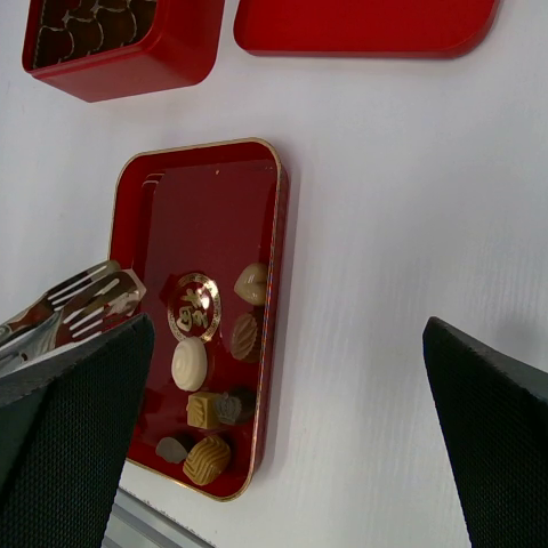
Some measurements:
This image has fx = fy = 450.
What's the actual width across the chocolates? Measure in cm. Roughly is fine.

3

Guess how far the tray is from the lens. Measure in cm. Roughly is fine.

34

